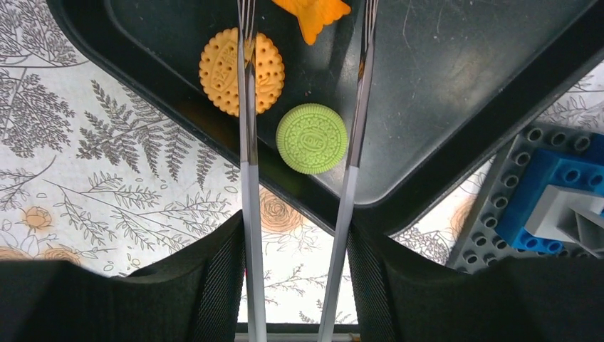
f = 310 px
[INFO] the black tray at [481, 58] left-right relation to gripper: Right.
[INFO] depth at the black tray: 179 mm.
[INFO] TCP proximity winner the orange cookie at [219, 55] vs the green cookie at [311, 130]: The green cookie.
